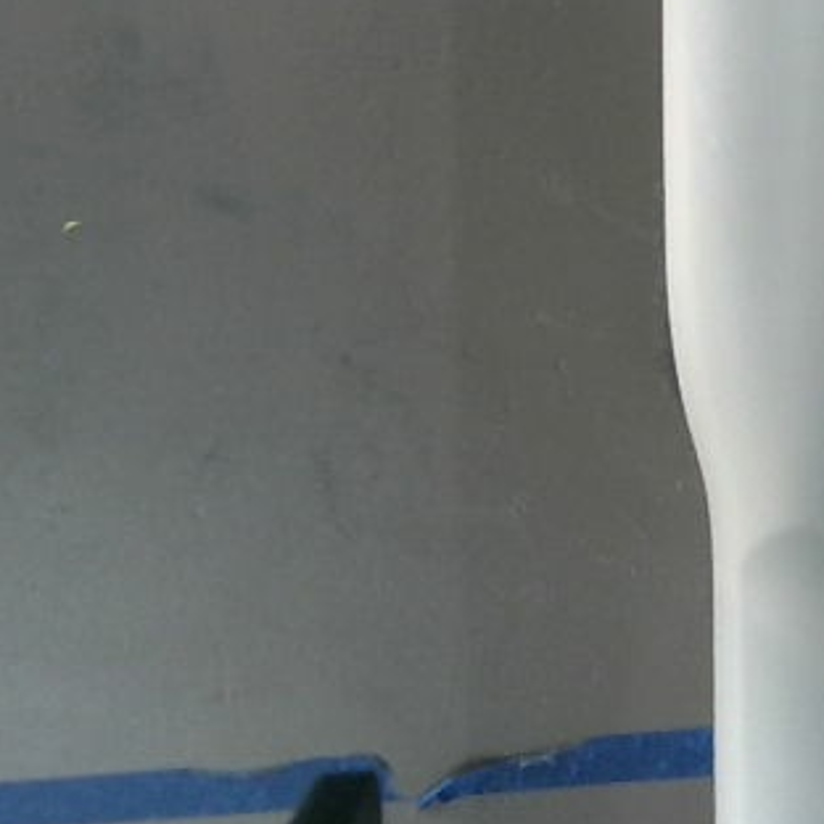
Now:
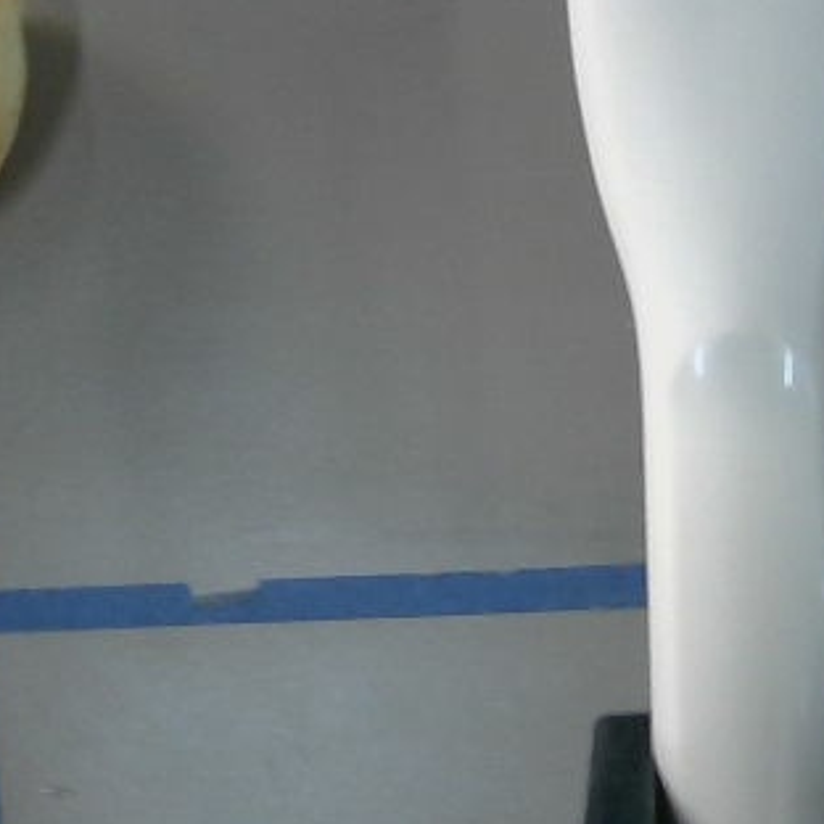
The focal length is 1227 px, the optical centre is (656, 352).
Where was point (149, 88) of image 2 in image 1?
out of view
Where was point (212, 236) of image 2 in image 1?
out of view
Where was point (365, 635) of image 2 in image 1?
out of view
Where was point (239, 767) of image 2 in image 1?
out of view
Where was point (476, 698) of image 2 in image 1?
out of view
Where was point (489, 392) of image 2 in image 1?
out of view
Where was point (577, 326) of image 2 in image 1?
out of view
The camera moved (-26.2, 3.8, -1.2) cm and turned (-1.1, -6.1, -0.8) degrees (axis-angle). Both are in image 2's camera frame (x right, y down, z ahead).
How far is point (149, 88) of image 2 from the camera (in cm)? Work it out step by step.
Same point in image 1: out of view, so can't triangulate
Depth ≈ 27.0 cm
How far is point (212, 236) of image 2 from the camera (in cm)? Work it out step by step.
Same point in image 1: out of view, so can't triangulate
Depth ≈ 27.1 cm
